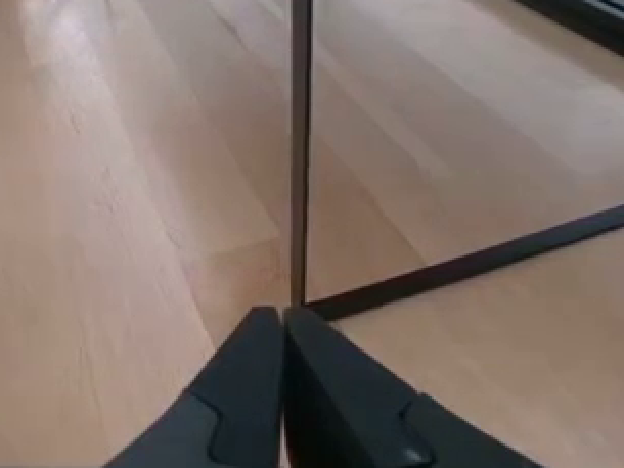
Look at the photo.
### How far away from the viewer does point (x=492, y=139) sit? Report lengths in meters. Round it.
0.35 m

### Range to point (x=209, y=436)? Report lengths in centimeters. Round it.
6 cm

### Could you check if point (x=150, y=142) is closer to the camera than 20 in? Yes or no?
yes

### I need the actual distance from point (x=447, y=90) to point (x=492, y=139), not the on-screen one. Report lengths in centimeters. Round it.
5 cm

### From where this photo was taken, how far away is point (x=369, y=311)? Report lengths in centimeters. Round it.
26 cm

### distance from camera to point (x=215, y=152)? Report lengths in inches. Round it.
14 in

